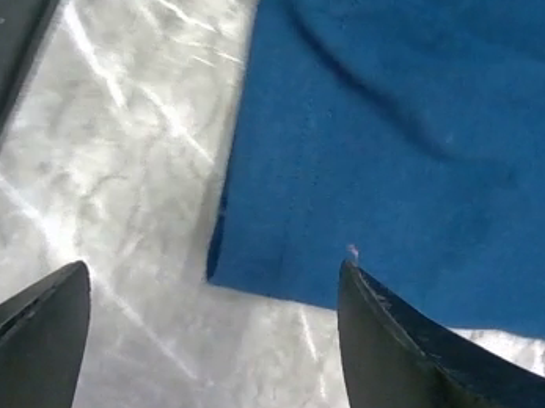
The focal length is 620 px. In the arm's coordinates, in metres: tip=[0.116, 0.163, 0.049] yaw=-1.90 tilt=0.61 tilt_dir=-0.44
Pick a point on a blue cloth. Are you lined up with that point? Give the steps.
Blue cloth: pixel (482, 96)
Going straight down, the gripper lands at: (206, 225)
Gap right in the image ≈ 0.082 m
Gap up in the image ≈ 0.040 m
Image right, in the arm's axes = (cos(yaw), sin(yaw)) = (cos(-1.90), sin(-1.90)) = (-0.323, -0.946)
Image up, in the arm's axes = (-sin(yaw), cos(yaw)) = (0.946, -0.323)
Move = gap right × image right + gap up × image up = 0.082 × (-0.323, -0.946) + 0.040 × (0.946, -0.323) = (0.011, -0.090) m
Target = tip + move = (0.116, 0.163) + (0.011, -0.090) = (0.127, 0.073) m
Length of the move = √(0.011² + (-0.090)²) = 0.091 m
Lined up (within 0.02 m)? 0.091 ≥ 0.02, so no
